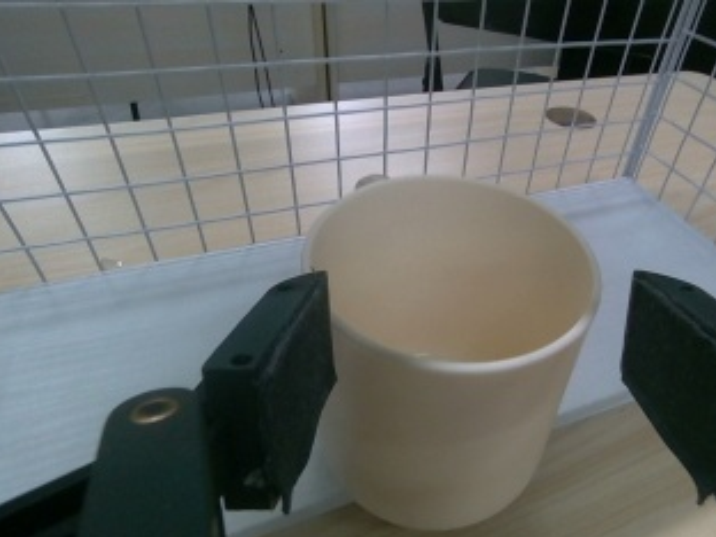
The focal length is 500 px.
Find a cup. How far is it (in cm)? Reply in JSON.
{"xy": [464, 281], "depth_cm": 19.3}
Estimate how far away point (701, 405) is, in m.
0.079
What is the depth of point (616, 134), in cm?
45.6
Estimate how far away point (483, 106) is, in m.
0.480
